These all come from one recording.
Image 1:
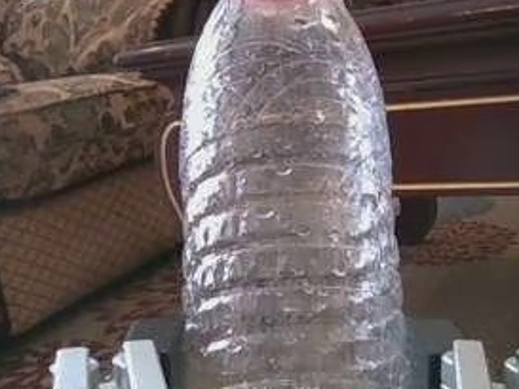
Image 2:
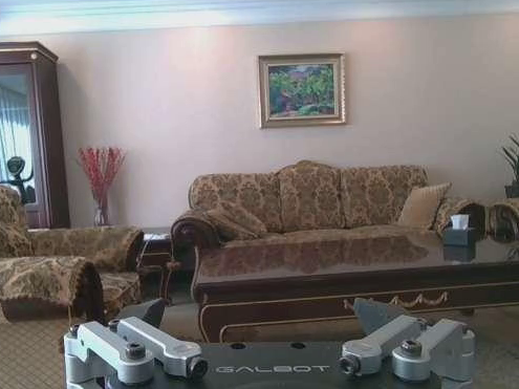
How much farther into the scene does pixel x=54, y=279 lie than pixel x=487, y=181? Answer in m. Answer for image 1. Approximately 0.59 m
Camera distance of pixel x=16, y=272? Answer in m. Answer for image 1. Approximately 1.30 m
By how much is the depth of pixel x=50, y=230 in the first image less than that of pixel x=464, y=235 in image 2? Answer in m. 0.74 m
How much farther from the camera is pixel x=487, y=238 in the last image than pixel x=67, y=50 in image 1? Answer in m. 0.51 m
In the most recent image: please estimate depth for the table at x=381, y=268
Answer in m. Approximately 1.74 m
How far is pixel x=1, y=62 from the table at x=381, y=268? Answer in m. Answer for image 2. Approximately 3.17 m
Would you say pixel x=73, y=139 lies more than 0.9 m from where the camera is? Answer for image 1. Yes
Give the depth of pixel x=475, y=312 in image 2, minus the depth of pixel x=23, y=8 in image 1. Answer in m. 0.63 m
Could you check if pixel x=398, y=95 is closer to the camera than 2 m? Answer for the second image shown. No
